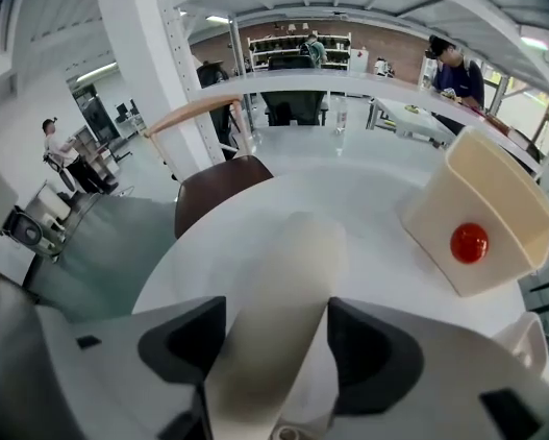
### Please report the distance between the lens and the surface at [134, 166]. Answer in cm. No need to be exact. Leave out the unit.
239

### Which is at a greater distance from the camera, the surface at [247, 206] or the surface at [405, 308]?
surface at [247, 206]

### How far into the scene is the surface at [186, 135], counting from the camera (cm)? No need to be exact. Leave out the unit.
61

